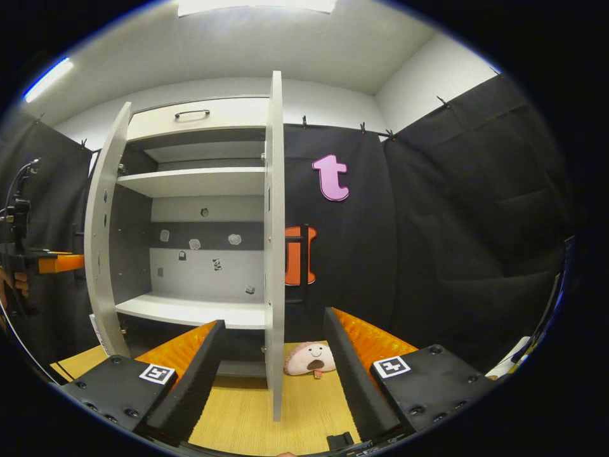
Q1. From the camera's point of view, is the shoe cabinet at (194,190) or the surface at (243,379) farther away?
A1. shoe cabinet at (194,190)

Q2. From the camera's point of view, is the surface at (217,383) or the small pink smiling plush at (310,357) farther away?
A2. small pink smiling plush at (310,357)

Q3. From the camera's point of view, is the surface at (407,281) or the surface at (254,210) farther away?
A3. surface at (407,281)

Q4. From the camera's point of view, is the surface at (132,148) or the surface at (169,214) farther away?
A4. surface at (169,214)

